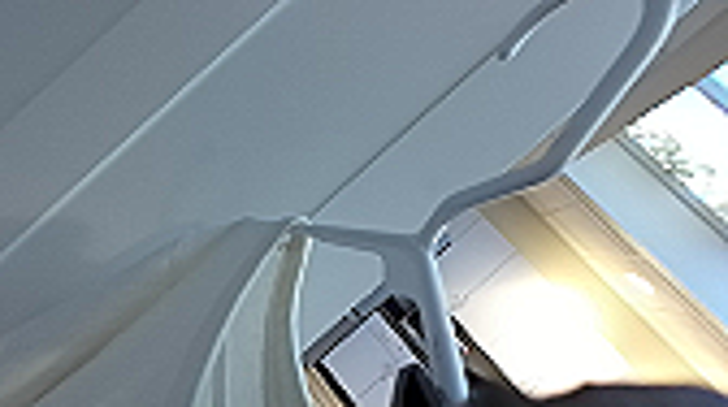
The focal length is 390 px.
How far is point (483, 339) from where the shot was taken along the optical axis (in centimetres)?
294.9

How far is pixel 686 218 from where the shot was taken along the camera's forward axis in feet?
7.185
